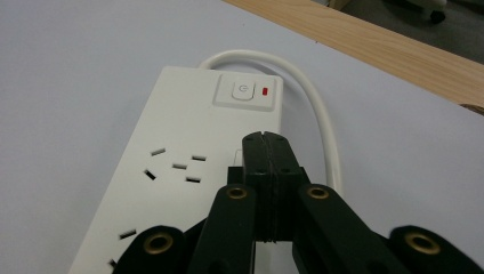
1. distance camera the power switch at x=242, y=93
About 15.7cm from the camera.
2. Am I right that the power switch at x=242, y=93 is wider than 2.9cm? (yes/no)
no
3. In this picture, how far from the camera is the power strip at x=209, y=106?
15.5cm.
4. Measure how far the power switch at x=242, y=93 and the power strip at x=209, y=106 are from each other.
2.3cm or so.
